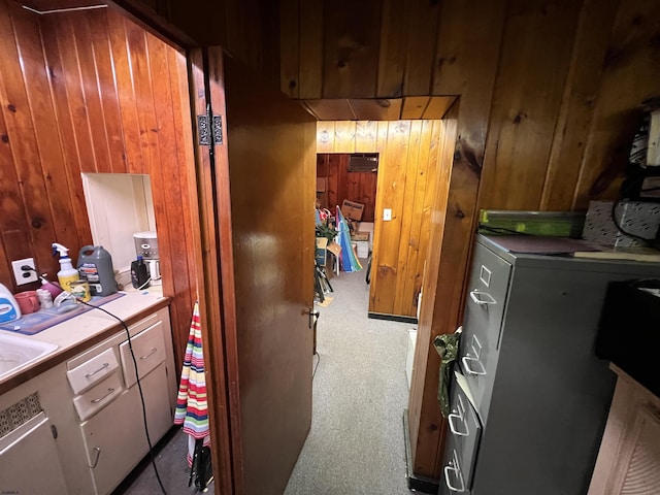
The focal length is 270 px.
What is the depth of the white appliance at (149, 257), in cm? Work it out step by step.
Opposite edges: (144, 231), (151, 281)
Physical span ~ 33.1 cm
Span in the image = sqrt((151 - 144)**2 + (281 - 231)**2) = 50 px
Depth = focal length * physical span / span in the image = 270 * 33.1 / 50 = 178.7 cm
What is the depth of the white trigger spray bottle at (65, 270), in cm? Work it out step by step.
Opposite edges: (58, 243), (68, 292)
Physical span ~ 28.5 cm
Span in the image = sqrt((68 - 58)**2 + (292 - 243)**2) = 50 px
Depth = focal length * physical span / span in the image = 270 * 28.5 / 50 = 153.9 cm
